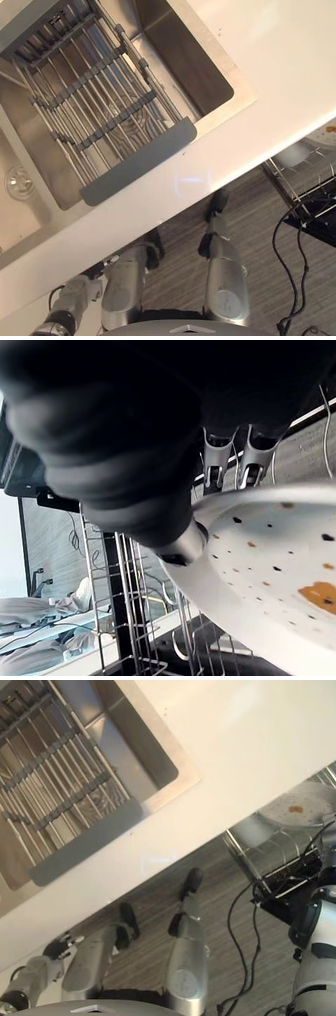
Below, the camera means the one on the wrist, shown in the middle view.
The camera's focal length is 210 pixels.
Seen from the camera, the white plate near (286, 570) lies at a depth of 15 cm.
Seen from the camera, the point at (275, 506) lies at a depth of 11 cm.
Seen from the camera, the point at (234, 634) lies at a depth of 18 cm.
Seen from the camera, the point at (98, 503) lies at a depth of 7 cm.
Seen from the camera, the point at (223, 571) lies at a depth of 18 cm.
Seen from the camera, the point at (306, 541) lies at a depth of 12 cm.
